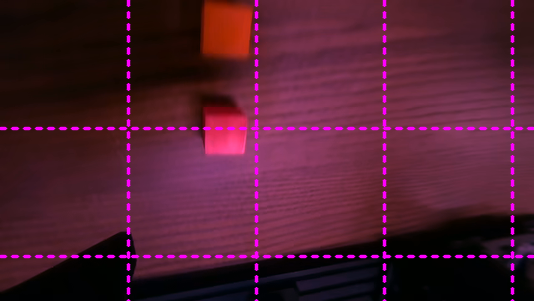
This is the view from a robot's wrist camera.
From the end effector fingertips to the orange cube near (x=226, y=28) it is 11 cm.
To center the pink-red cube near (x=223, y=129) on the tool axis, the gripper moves 3 cm to the left and 1 cm up.
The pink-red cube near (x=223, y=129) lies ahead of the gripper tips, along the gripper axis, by 8 cm.
